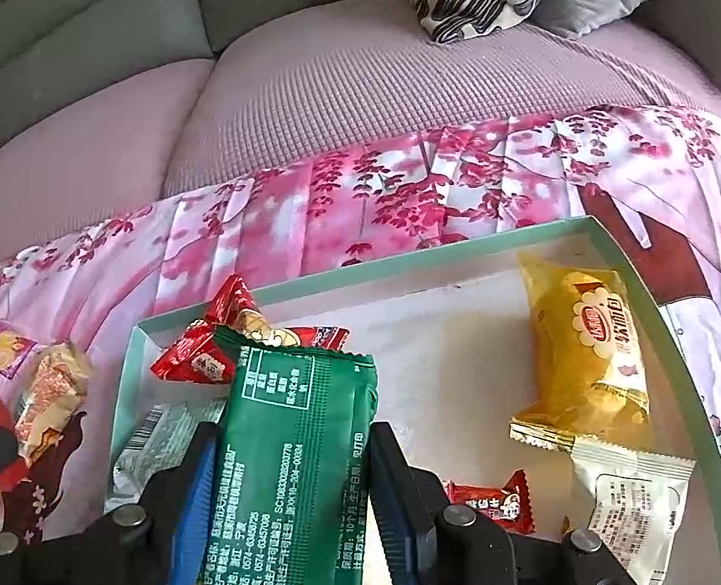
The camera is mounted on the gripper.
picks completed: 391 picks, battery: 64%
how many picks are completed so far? 391 picks
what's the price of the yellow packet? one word Unknown
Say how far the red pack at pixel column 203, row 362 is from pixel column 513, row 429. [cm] My estimate is 14.0 cm.
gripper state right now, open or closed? closed on a packet
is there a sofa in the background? Yes, there's a sofa behind the patterned cloth.
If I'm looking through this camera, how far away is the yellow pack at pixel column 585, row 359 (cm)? It's 15.8 cm away.
